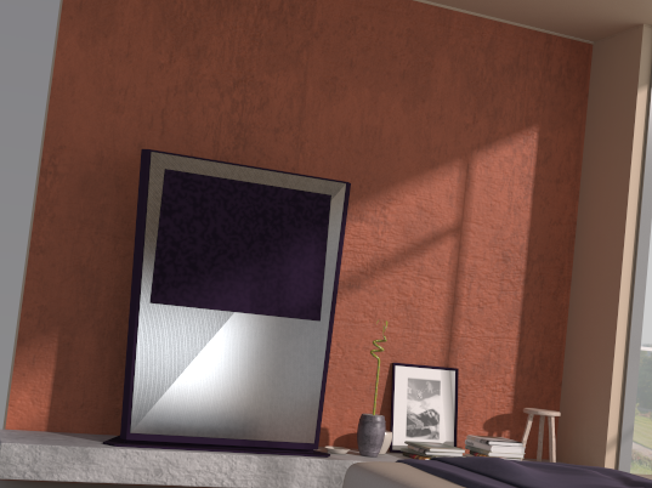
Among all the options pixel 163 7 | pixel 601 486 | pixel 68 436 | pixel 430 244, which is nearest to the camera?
pixel 601 486

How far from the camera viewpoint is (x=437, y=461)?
12.0ft

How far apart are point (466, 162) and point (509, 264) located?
0.74 meters

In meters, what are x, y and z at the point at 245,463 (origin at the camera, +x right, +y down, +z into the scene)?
(-0.43, 1.18, 5.84)

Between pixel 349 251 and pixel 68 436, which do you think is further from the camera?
pixel 349 251

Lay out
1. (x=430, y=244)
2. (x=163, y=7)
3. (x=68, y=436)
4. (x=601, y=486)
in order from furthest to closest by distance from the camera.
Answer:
(x=430, y=244) > (x=163, y=7) > (x=68, y=436) > (x=601, y=486)

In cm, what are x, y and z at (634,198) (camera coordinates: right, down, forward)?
(197, -29, 675)

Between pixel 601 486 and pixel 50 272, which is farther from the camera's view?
pixel 50 272

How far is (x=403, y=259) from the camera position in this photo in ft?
22.4

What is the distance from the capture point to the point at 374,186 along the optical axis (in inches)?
267

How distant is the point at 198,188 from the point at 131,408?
123cm

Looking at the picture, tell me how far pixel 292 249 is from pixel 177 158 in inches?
31.8

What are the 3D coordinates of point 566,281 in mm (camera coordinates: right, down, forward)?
(1635, 252, 7223)

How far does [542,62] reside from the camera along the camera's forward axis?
7219 millimetres

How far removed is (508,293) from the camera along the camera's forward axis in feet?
23.2

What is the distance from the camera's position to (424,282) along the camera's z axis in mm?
6865

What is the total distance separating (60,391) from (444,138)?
2821 mm

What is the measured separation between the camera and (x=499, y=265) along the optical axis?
7.05m

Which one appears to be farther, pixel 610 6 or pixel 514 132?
pixel 514 132

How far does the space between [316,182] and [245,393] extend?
1265mm

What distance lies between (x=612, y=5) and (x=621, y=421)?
260cm

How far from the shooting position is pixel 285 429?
6.02 metres

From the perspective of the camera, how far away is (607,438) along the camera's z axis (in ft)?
21.7
